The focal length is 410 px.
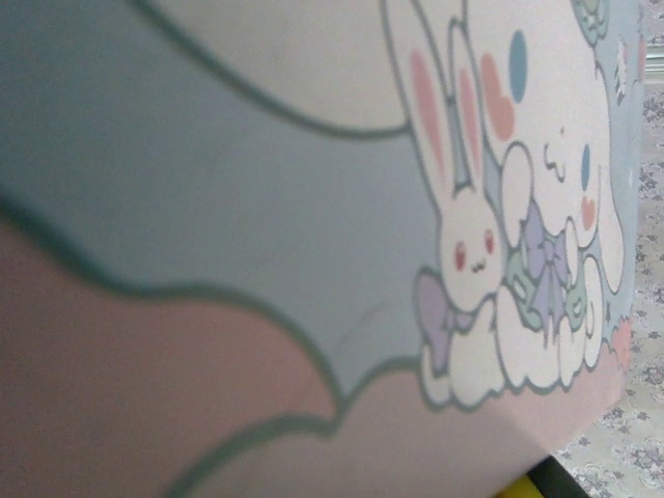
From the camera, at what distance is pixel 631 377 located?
583mm

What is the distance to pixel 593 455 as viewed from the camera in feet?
1.906

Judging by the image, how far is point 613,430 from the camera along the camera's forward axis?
578 millimetres

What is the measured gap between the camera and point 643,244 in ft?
1.994

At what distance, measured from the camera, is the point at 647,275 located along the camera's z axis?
1.963ft

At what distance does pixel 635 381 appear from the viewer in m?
0.579
